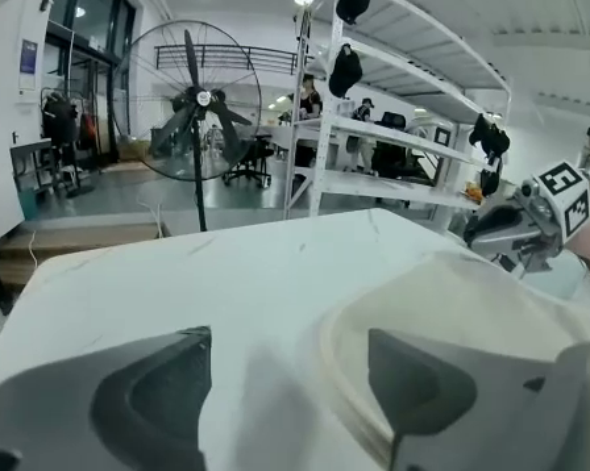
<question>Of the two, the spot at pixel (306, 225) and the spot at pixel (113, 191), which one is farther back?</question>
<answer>the spot at pixel (113, 191)</answer>
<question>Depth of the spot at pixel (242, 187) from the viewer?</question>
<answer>around 7.5 ft</answer>
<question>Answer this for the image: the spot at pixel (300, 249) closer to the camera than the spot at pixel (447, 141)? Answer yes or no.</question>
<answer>yes</answer>
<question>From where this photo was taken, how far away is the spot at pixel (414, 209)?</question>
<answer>around 7.9 ft</answer>
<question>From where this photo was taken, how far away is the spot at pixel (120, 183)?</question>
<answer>around 7.2 ft</answer>
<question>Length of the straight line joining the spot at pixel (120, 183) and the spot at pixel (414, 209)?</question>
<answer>around 13.3 ft</answer>
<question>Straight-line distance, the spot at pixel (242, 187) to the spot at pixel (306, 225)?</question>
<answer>around 6.9 ft</answer>
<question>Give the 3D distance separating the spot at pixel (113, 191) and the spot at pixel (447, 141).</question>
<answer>around 11.7 ft</answer>
